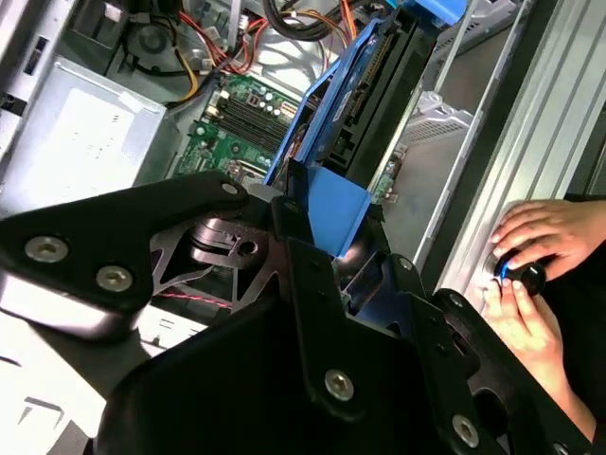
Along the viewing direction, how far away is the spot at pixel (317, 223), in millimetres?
128
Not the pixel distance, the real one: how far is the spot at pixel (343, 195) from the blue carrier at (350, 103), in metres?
0.038
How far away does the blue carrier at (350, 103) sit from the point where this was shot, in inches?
5.6
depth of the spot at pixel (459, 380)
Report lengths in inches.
3.1
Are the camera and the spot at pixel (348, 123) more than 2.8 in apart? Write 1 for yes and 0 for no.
1
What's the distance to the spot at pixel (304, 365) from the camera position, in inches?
2.5
